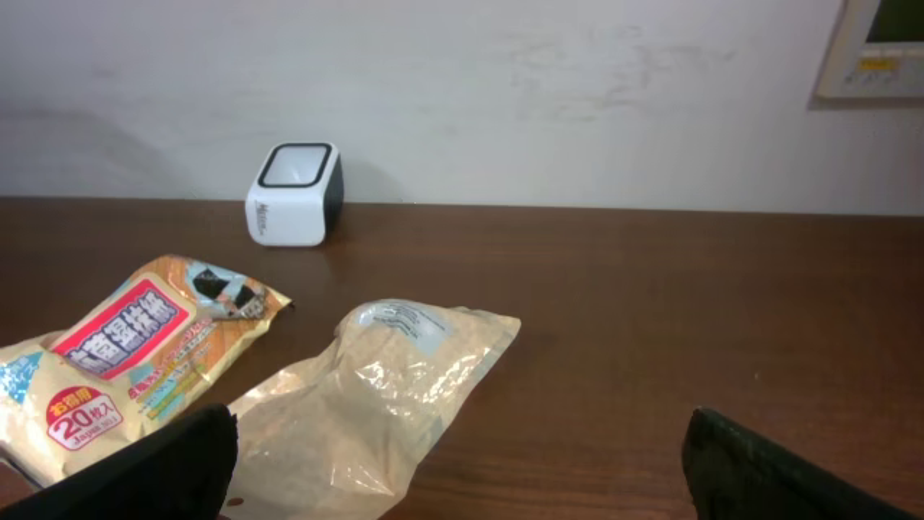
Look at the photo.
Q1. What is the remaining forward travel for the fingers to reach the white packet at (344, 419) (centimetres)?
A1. Approx. 15 centimetres.

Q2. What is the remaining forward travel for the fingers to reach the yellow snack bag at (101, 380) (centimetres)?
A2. Approx. 16 centimetres.

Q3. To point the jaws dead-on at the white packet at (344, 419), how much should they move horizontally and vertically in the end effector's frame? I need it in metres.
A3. 0.07 metres to the left, then 0.14 metres down.

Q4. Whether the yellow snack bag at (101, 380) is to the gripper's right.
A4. No.

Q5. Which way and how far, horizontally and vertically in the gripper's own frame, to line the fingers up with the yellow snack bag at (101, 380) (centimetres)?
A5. 23 centimetres to the left, then 12 centimetres down.

